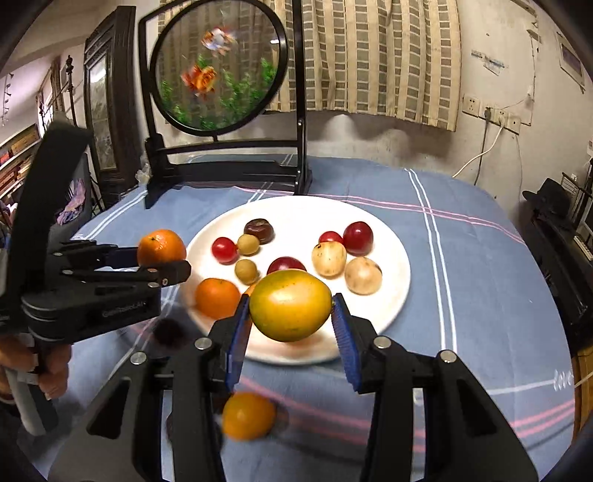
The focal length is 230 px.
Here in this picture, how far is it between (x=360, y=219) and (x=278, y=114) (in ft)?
2.74

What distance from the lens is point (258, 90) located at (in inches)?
12.57

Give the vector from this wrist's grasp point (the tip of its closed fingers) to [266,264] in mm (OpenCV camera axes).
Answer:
(-34, -10, 145)

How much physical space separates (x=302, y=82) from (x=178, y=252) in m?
0.31

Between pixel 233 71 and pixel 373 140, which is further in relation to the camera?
pixel 373 140

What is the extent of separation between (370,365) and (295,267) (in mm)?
152

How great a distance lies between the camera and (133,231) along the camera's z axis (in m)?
0.35

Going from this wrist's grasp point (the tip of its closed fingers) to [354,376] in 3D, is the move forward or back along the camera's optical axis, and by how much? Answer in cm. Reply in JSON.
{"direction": "back", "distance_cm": 6.4}

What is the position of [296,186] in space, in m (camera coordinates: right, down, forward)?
(0.004, -0.090, 0.362)

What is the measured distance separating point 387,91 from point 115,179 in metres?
1.72

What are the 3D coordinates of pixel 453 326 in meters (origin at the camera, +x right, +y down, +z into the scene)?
(0.164, 0.087, 0.180)

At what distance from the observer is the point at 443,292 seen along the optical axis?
21.3cm

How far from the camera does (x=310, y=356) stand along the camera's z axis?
0.502ft

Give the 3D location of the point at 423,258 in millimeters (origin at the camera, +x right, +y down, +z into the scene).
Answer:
(165, 21, 256)

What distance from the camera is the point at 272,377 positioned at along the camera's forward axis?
16.9 centimetres

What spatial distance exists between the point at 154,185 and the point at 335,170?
41.1 cm

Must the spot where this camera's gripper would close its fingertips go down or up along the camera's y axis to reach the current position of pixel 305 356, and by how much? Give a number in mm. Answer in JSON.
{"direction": "down", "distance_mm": 48}

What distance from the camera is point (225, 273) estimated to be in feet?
0.86

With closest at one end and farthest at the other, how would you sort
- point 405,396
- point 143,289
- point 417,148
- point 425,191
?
1. point 405,396
2. point 143,289
3. point 425,191
4. point 417,148

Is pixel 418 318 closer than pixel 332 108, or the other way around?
pixel 418 318

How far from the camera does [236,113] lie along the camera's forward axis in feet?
1.16

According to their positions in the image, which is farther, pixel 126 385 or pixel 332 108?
pixel 332 108

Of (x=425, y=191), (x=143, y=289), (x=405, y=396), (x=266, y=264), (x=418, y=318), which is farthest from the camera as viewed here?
(x=425, y=191)

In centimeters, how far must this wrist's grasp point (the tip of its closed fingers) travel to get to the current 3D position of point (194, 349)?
7.1

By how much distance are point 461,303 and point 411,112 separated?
72.0 cm

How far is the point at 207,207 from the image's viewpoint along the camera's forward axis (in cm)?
38.8

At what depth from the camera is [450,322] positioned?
0.607 ft
